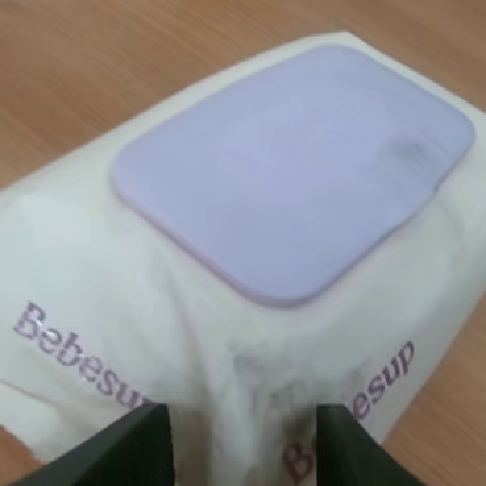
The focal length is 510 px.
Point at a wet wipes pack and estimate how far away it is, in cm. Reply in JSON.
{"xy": [67, 294], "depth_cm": 12.1}
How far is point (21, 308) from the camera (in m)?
0.122
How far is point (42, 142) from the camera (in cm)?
22.5
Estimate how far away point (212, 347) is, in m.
0.110
